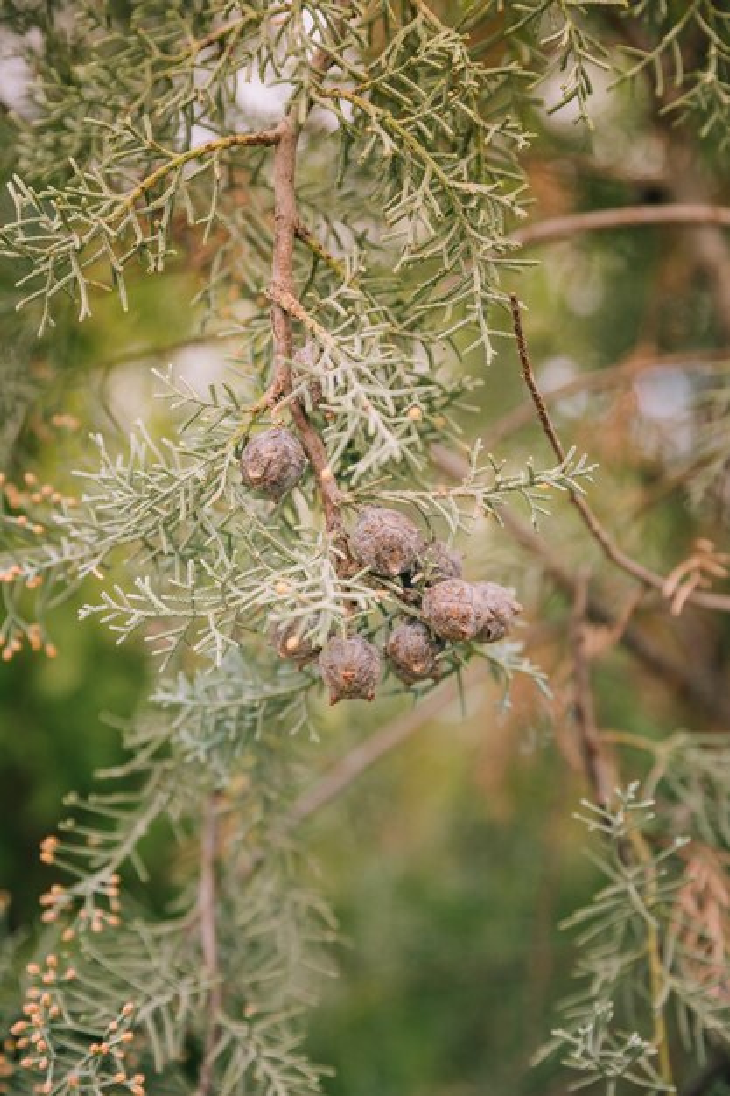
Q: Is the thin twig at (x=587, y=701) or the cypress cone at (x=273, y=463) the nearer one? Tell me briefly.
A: The cypress cone is closer.
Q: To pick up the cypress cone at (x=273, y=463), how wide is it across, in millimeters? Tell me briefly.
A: Somewhere near 20 millimeters.
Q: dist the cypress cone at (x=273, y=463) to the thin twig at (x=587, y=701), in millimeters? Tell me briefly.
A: Around 236 millimeters, point to point.
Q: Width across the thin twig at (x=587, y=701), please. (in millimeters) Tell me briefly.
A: Close to 6 millimeters.
